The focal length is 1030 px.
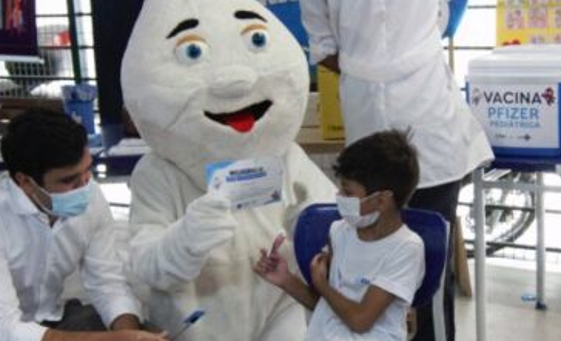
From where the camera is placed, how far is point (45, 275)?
2.66 m

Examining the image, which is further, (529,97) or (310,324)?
(529,97)

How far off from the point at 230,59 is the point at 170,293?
64 centimetres

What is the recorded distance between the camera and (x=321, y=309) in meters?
2.28

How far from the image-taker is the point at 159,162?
279 cm

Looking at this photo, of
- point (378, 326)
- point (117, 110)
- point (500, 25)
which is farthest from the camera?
point (117, 110)

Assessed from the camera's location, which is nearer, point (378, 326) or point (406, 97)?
point (378, 326)

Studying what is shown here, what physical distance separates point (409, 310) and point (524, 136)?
118cm

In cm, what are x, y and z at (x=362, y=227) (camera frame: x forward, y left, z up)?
(223, -18, -12)

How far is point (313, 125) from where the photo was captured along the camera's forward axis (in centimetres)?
407

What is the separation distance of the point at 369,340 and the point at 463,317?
1.73 meters

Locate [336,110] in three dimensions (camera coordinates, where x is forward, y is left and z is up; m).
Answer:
(3.93, -0.21, 0.23)

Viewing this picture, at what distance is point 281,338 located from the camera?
2.85 metres

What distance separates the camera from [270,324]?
9.41 ft

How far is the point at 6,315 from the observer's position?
242 cm

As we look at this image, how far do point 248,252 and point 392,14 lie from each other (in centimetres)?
75

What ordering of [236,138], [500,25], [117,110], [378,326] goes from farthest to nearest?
[117,110], [500,25], [236,138], [378,326]

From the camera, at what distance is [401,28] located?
283 cm

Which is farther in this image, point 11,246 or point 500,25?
point 500,25

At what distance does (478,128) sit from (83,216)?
1.16m

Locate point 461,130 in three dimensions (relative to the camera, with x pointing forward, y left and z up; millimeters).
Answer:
(2901, -508, 112)

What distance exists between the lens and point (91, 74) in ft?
18.3

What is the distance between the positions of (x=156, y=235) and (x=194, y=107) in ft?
1.14
